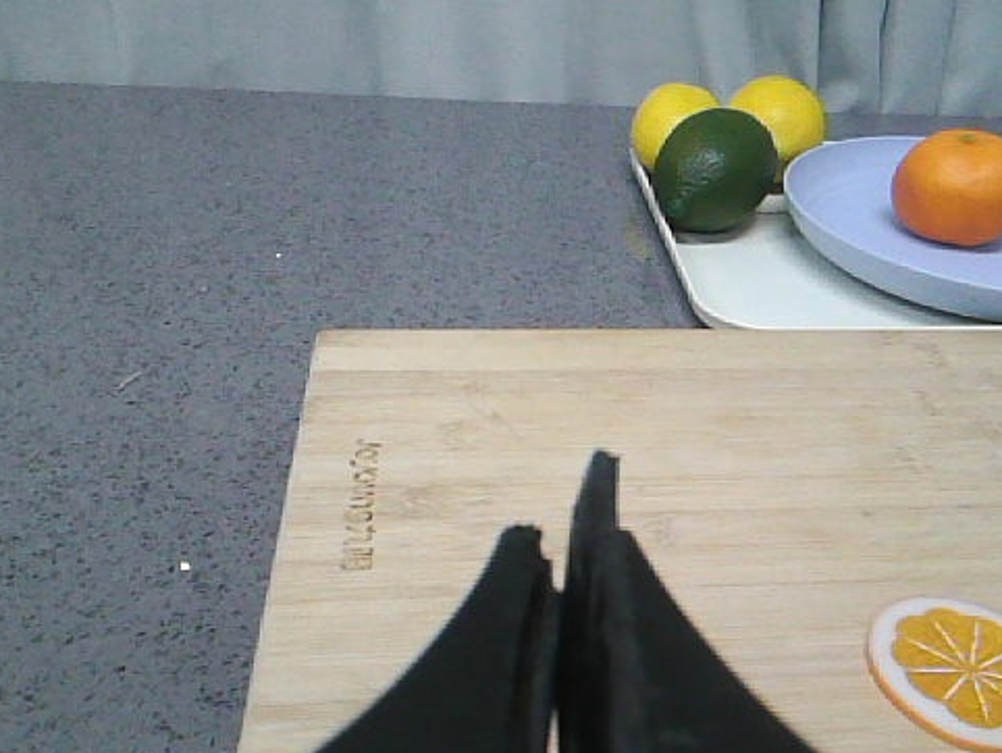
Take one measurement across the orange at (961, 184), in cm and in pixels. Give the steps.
Real size ~ 6.5 cm
Endpoints: (961, 130), (961, 244)
Size in pixels = 244 - 130 = 114 px
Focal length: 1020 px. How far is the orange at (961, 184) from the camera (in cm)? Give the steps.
Distance = focal length * real size / size in pixels = 1020 * 6.5 / 114 = 58.2 cm
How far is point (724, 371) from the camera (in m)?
0.443
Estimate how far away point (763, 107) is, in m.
0.642
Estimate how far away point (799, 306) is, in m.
0.532
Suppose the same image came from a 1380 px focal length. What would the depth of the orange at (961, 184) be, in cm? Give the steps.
Distance = focal length * real size / size in pixels = 1380 * 6.5 / 114 = 78.7 cm
